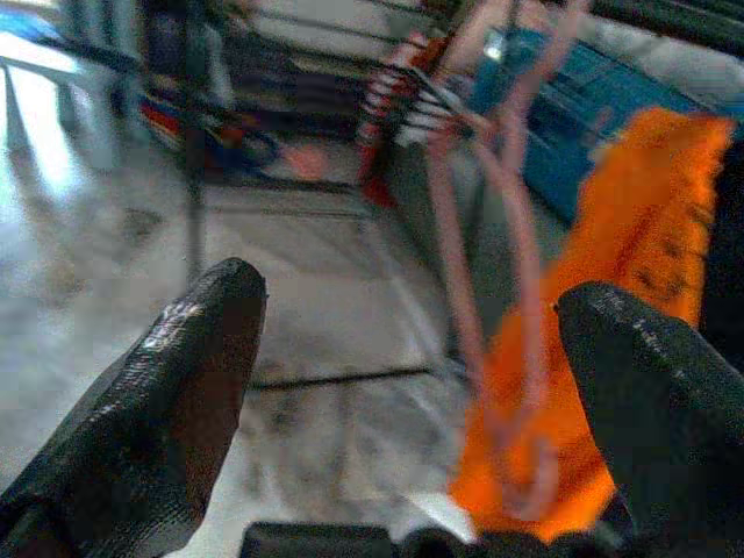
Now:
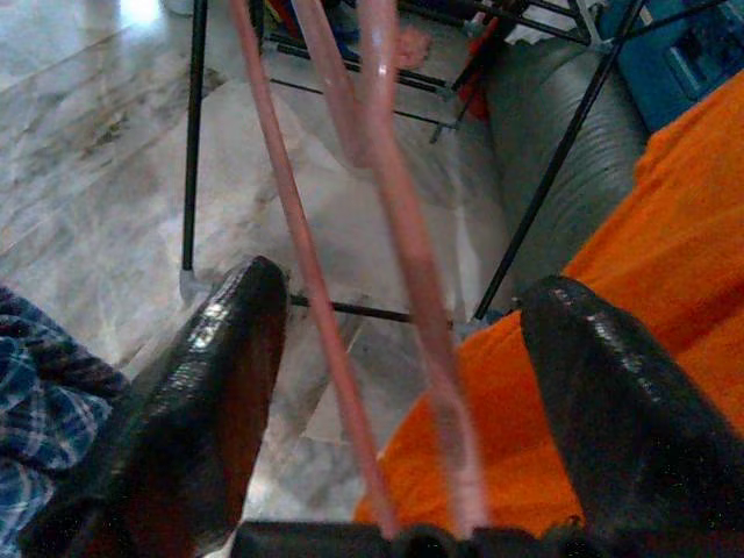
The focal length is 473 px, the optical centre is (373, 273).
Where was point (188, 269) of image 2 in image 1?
hidden
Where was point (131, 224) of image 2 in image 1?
hidden
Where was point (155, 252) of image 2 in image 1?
hidden
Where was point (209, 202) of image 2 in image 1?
hidden
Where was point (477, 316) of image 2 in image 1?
[451, 357]
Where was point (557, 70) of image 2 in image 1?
[448, 160]
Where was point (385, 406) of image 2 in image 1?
[400, 453]
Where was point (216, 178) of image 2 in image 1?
hidden
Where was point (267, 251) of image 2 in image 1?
hidden
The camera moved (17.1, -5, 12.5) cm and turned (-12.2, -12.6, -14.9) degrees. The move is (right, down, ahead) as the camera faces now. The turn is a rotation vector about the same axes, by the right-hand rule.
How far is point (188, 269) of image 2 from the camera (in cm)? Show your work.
Same point in image 1: hidden, so can't triangulate
Estimated depth ≈ 79.0 cm
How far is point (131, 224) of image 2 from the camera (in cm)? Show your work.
Same point in image 1: hidden, so can't triangulate
Estimated depth ≈ 87.5 cm
